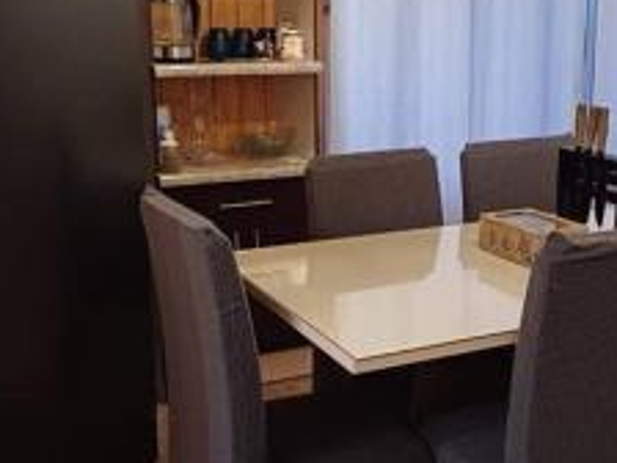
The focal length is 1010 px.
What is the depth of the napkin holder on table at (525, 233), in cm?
247.3
